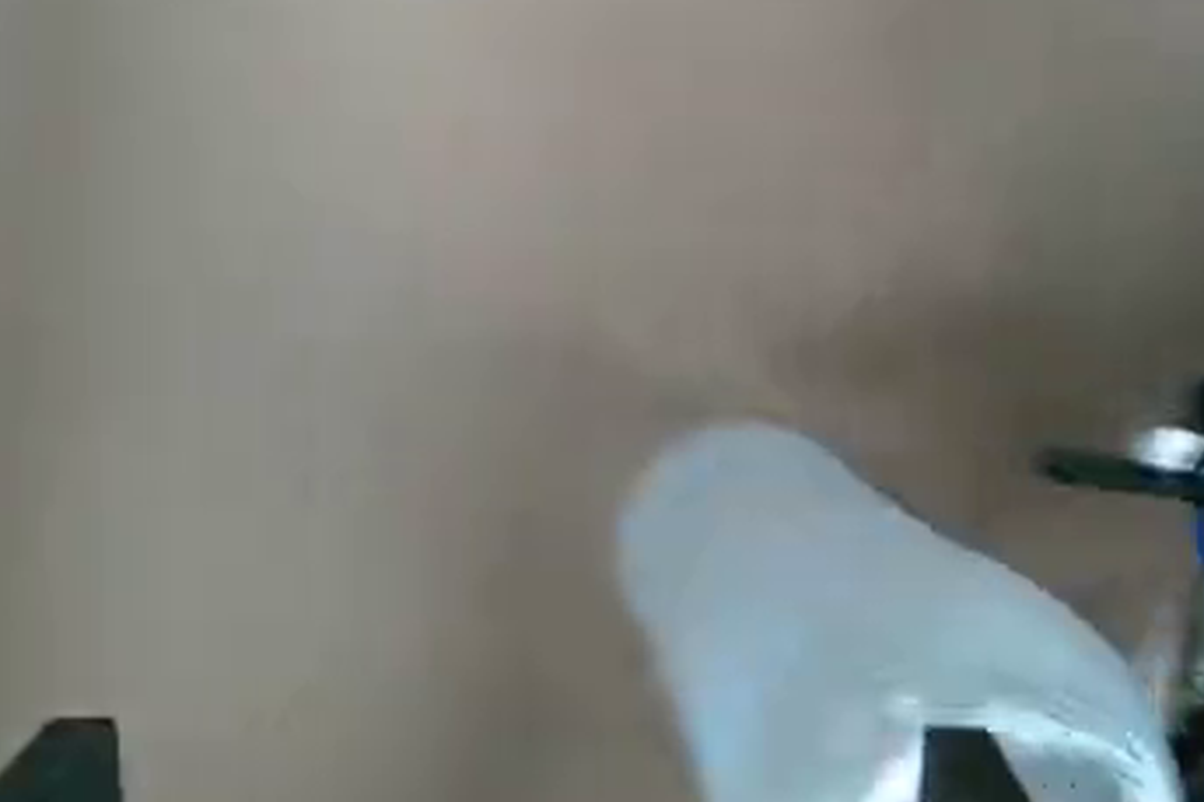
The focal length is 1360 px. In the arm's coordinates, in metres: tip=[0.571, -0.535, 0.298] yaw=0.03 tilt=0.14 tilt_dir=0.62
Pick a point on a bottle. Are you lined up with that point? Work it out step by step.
Bottle: at (876, 754)
Where the gripper would land: (485, 411)
Gap right in the picture ≈ 0.067 m
Gap up in the picture ≈ -0.036 m
Picture right, in the arm's axes = (cos(yaw), sin(yaw)) = (cos(0.03), sin(0.03)) = (1.000, 0.030)
Picture up, in the arm's axes = (-sin(yaw), cos(yaw)) = (-0.030, 1.000)
Move = gap right × picture right + gap up × picture up = 0.067 × (1.000, 0.030) + (-0.036) × (-0.030, 1.000) = (0.068, -0.034) m
New position = tip + move = (0.571, -0.535) + (0.068, -0.034) = (0.639, -0.569) m
Length of the move = √(0.068² + (-0.034)²) = 0.076 m
Lined up (within 0.02 m)? 0.076 ≥ 0.02, so no
